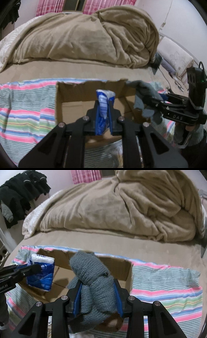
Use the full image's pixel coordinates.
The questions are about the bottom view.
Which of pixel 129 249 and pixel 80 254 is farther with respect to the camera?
pixel 129 249

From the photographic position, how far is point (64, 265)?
0.227 metres

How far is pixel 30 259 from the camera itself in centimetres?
13.2

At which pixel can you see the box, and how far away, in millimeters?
(121, 267), 171 millimeters

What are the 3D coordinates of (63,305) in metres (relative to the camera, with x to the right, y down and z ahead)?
(-0.035, 0.046, 0.063)

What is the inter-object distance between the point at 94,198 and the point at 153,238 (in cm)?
30.6

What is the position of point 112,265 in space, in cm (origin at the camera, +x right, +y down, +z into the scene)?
(1.8, 2.3, 17.4)

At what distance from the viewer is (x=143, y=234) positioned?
33.5cm

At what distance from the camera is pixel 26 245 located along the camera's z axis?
442 mm

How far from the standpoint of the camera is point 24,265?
13.2cm

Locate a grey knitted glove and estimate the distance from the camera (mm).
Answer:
[90, 272], 99 mm

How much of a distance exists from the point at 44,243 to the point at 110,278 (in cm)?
45.0

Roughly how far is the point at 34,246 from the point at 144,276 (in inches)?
18.19

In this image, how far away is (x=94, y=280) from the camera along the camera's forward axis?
0.097 meters

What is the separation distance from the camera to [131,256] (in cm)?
28.7

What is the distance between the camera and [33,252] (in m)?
0.319

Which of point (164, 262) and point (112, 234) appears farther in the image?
point (112, 234)

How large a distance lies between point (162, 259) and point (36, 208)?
0.938 metres

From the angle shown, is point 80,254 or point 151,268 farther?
point 151,268
